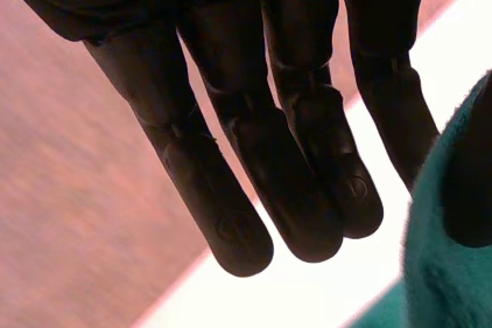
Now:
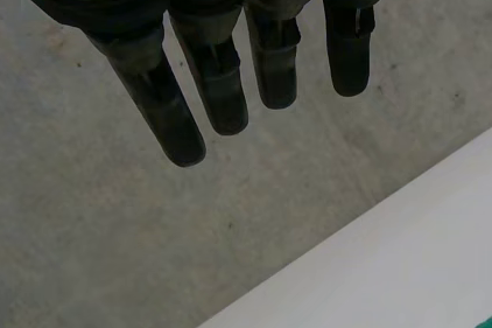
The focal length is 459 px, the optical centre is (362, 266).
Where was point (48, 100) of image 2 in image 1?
out of view
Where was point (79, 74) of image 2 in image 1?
out of view
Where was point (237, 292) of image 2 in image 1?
[189, 259]
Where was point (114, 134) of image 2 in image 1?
[3, 111]
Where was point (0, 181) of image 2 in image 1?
out of view
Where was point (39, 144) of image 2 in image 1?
out of view
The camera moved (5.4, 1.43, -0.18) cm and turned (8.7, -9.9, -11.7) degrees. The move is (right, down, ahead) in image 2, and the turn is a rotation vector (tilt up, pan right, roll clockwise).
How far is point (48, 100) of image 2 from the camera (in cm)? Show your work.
Same point in image 1: out of view, so can't triangulate
Depth by eye ≈ 57.9 cm
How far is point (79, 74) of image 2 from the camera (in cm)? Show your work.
Same point in image 1: out of view, so can't triangulate
Depth by eye ≈ 58.3 cm
